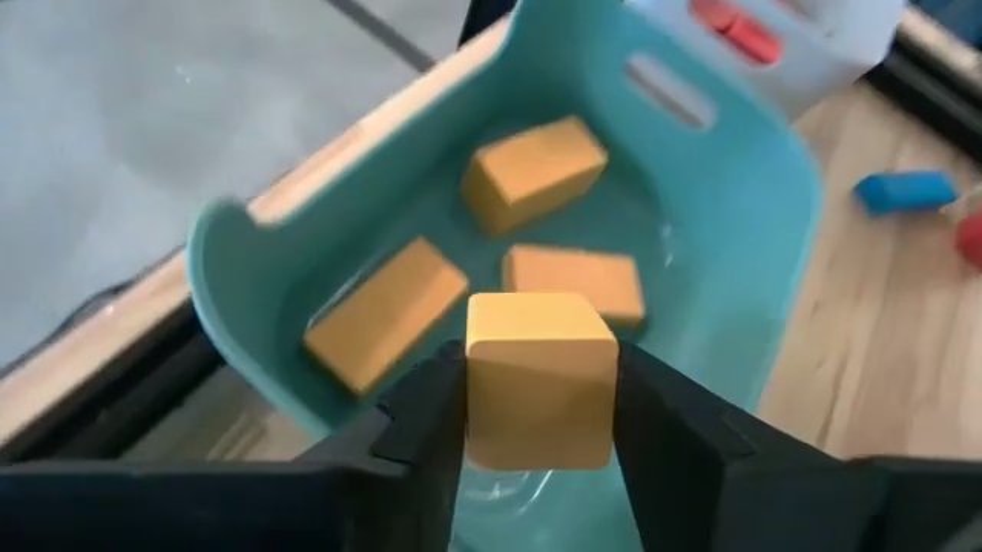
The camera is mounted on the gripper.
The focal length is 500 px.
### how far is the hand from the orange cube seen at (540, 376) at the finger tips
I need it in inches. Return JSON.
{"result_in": 0.6}

